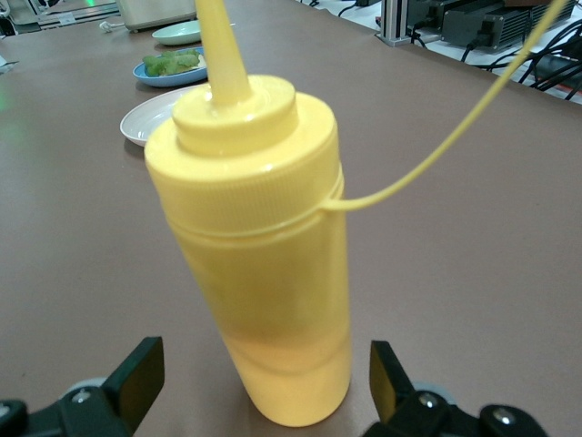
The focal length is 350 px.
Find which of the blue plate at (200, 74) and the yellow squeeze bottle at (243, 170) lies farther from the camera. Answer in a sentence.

That would be the blue plate.

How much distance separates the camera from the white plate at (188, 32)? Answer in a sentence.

The white plate at (188, 32) sits about 101.0 cm away.

